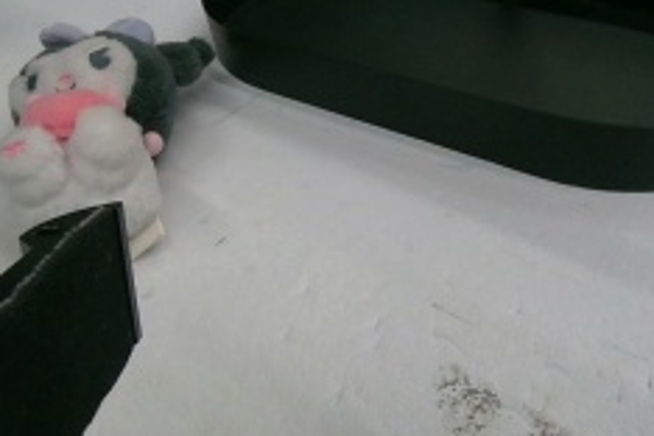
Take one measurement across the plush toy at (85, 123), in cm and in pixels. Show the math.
Real size ≈ 5.9 cm
Edges: (10, 102), (163, 146)
Size in the image = √((163 − 10)² + (146 − 102)²) = 159 px
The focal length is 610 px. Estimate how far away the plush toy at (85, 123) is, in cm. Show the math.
Depth = focal length × real size ÷ size in the image = 610 × 5.9 ÷ 159 = 22.6 cm
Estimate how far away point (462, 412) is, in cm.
16.7
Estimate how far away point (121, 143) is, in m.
0.204
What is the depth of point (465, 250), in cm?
21.2
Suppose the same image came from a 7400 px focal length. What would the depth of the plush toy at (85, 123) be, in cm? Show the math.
Depth = focal length × real size ÷ size in the image = 7400 × 5.9 ÷ 159 = 274.6 cm
